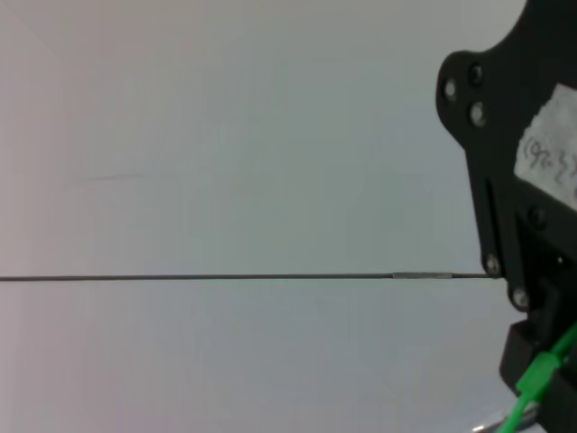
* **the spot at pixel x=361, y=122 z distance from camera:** 42.0 cm
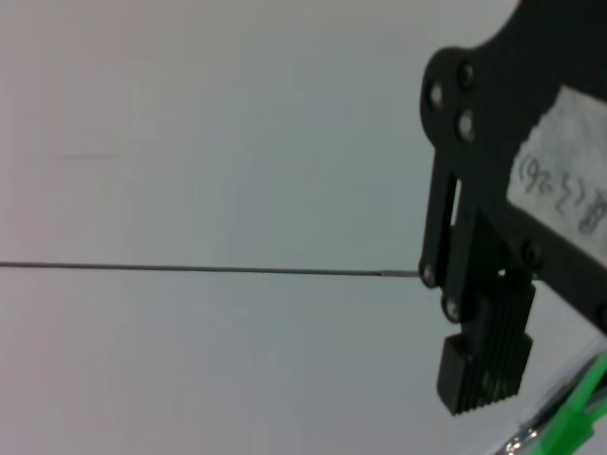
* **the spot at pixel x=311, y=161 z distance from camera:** 41.8 cm
